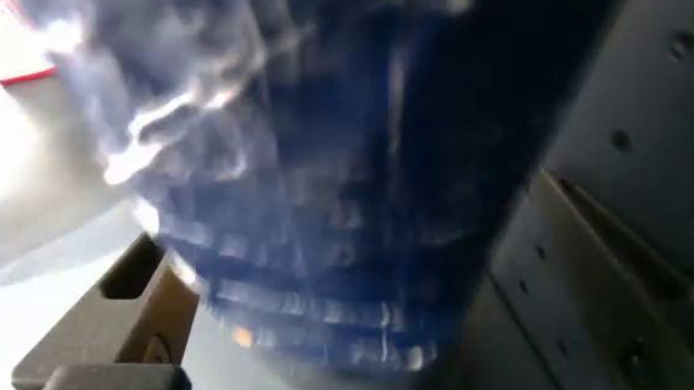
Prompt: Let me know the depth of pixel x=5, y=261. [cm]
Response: 22 cm.

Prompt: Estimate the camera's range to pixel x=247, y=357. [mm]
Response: 179 mm.

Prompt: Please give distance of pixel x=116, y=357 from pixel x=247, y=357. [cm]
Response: 12 cm.

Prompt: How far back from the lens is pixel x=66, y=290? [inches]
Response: 8 in.

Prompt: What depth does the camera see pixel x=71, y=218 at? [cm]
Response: 23 cm.

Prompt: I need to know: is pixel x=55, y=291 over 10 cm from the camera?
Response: Yep.

